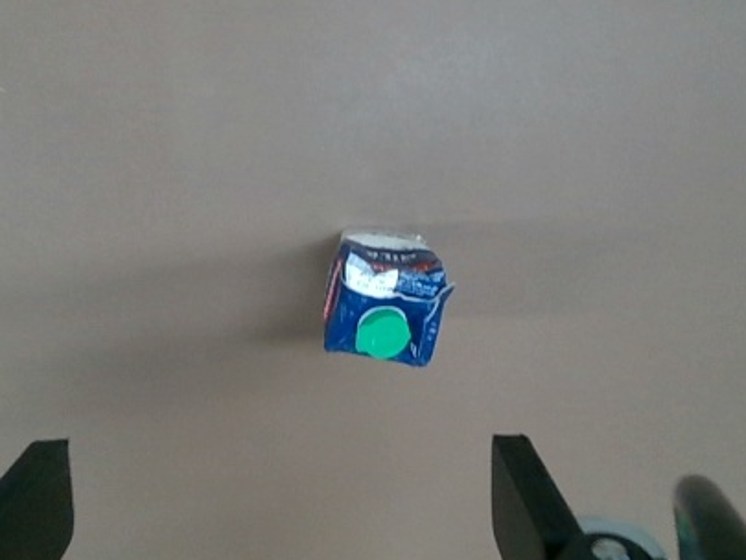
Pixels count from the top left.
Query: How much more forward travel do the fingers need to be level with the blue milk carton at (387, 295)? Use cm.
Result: About 27.6cm along the axis.
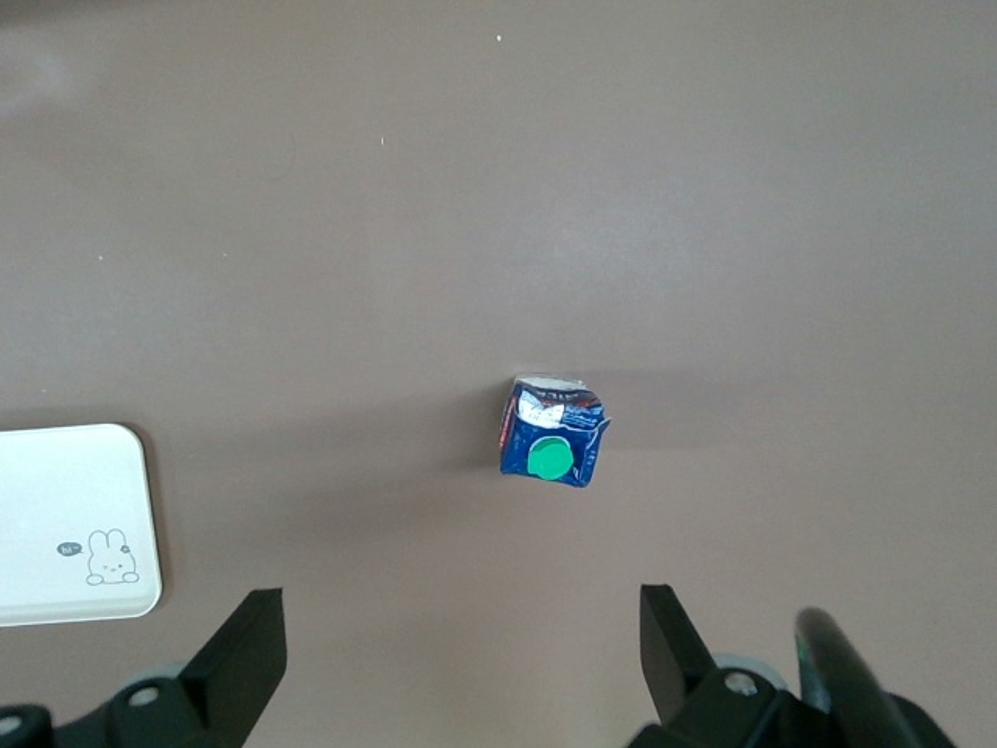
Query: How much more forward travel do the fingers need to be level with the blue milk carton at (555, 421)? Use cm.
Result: About 27.9cm along the axis.
